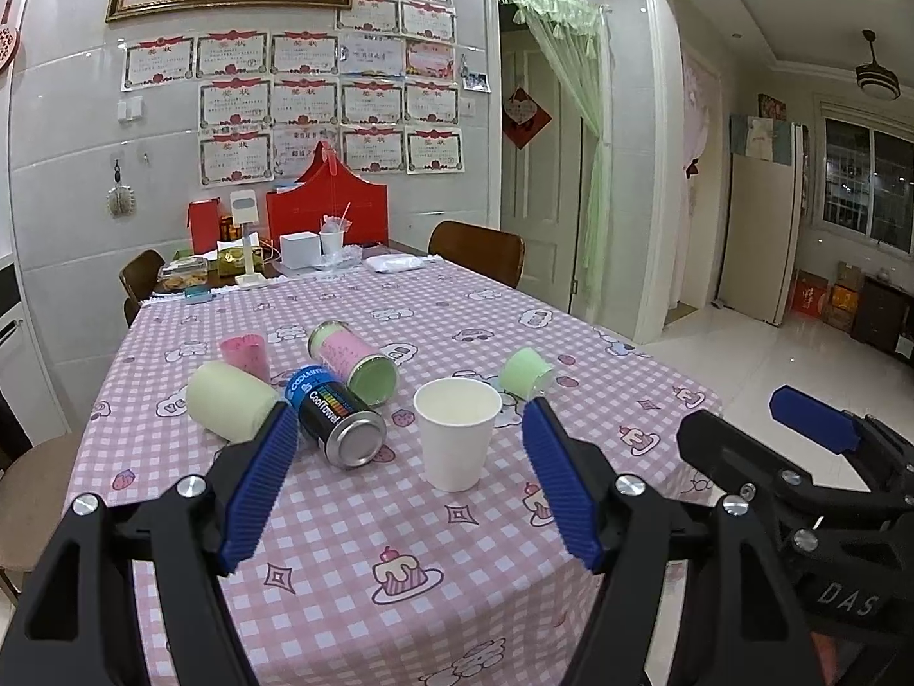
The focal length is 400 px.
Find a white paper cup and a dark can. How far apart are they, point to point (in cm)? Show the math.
White paper cup: at (456, 409), depth: about 34.0 cm
Dark can: at (349, 432), depth: about 33.6 cm
Gap across the image: about 9.7 cm
Depth gap = 34.0 - 33.6 = 0.4 cm
Straight-line distance = sqrt(gap across the image^2 + depth gap^2) = sqrt(9.7^2 + 0.4^2) = 9.7 cm
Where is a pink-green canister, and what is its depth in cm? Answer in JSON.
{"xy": [363, 368], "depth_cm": 43.9}
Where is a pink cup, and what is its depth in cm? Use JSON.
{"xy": [242, 351], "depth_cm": 45.7}
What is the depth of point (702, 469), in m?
0.092
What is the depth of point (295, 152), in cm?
137.0
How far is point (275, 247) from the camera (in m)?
1.283
